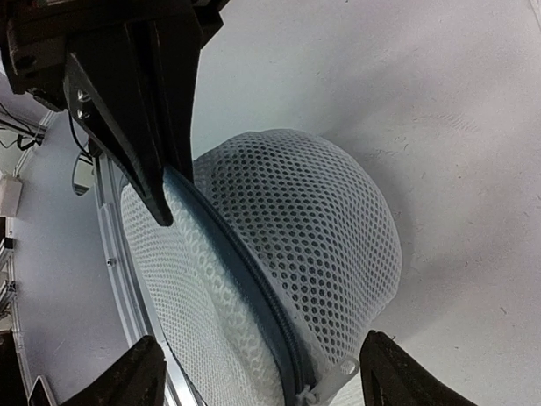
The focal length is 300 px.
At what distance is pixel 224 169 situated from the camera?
0.468 feet

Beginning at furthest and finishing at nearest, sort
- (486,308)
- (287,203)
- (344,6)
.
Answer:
(344,6), (486,308), (287,203)

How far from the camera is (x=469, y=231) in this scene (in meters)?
0.19

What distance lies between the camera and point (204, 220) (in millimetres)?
91

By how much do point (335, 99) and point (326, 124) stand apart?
2.7 centimetres

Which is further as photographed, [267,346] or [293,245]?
[293,245]

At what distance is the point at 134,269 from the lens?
1.046 ft

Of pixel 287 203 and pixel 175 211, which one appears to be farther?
pixel 287 203

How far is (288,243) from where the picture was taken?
120mm

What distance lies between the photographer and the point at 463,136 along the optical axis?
0.20 metres

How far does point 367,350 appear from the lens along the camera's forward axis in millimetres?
94

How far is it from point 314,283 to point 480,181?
0.556 feet

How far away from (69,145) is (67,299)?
0.954ft

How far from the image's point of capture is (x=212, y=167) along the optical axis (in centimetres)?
14.4

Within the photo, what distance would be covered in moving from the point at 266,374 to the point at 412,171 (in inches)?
7.68

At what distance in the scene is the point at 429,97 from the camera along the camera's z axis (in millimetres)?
224

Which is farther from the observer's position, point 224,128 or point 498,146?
point 224,128

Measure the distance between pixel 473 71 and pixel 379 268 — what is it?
0.20 meters

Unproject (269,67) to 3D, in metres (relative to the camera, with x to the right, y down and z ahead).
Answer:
(0.000, -0.148, 0.310)

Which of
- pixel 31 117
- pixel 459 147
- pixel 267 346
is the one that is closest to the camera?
pixel 267 346

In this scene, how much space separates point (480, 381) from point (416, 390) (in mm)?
175

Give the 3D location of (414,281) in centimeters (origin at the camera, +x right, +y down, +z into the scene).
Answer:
(10.6, 5.8, 20.1)

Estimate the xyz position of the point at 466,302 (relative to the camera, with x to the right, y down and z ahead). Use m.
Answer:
(0.142, 0.072, 0.179)
